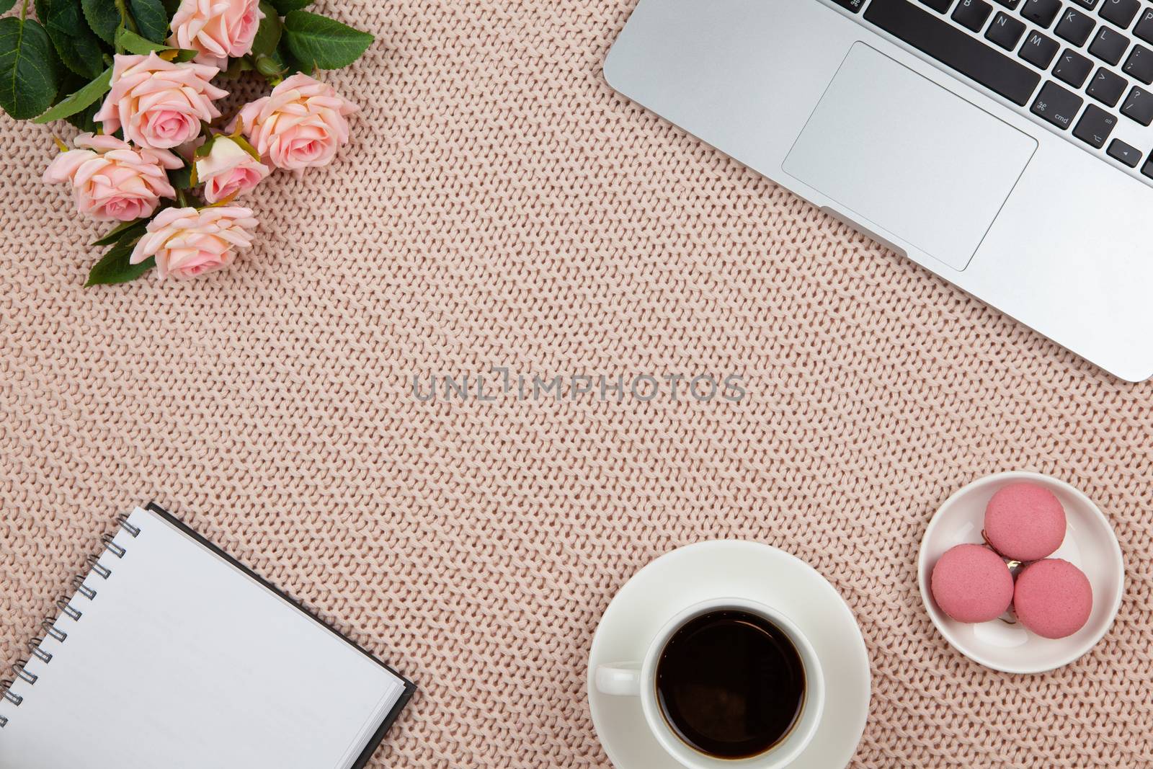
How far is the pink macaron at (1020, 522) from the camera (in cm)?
58.9
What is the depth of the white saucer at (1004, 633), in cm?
61.2
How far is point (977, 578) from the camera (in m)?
0.58
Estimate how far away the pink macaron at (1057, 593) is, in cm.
58.3
